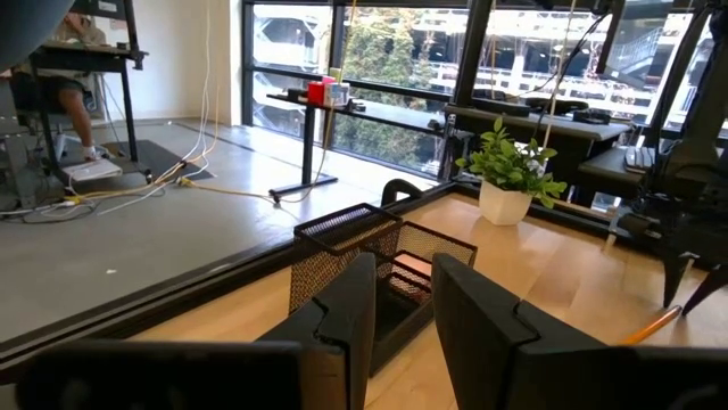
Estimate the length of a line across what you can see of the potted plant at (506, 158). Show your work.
Real span ≈ 14.3 cm
Opposite edges: (492, 131), (529, 204)
Apparent span = √((529 − 492)² + (204 − 131)²) = 82 px
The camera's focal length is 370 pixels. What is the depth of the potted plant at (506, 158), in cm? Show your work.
Depth = focal length × real span ÷ apparent span = 370 × 14.3 ÷ 82 = 64.5 cm
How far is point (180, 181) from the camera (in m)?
2.937
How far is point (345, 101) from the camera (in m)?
2.482
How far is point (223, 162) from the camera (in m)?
3.561
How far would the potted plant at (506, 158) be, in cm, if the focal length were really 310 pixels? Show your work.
Depth = focal length × real span ÷ apparent span = 310 × 14.3 ÷ 82 = 54.1 cm
